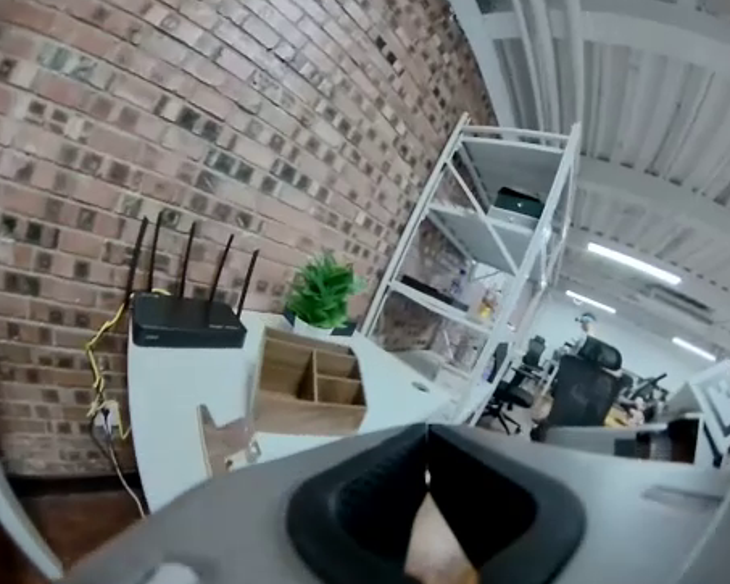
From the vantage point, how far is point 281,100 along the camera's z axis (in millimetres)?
603

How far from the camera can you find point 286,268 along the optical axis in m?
0.837

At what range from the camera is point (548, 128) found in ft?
4.283

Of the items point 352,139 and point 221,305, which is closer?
point 221,305

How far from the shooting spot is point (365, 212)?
3.162ft

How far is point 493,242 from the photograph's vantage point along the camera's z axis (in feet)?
3.590

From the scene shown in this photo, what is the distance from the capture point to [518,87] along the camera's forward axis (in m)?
1.251

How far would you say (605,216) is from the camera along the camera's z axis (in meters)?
2.122

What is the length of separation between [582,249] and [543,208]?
332.0 centimetres

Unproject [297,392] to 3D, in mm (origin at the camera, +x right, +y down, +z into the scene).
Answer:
(-138, 196, 459)

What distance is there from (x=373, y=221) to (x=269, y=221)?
433mm

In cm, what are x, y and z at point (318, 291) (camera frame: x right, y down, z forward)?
(-11.4, -0.2, 60.0)

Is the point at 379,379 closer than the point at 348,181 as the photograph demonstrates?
Yes

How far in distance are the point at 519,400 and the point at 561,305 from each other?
10.395 feet

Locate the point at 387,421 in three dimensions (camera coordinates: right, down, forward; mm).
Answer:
(43, 288, 496)

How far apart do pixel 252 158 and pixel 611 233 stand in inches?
160.22

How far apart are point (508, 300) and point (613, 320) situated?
466.9 cm

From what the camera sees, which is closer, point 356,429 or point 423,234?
point 356,429

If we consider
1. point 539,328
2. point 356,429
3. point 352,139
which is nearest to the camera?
point 356,429

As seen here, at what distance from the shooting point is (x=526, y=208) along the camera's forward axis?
83.7 cm

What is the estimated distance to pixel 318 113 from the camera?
2.246 ft

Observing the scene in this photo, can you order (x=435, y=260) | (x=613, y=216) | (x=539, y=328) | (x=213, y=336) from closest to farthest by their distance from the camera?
(x=213, y=336)
(x=435, y=260)
(x=613, y=216)
(x=539, y=328)

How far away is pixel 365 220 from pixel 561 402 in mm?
1467
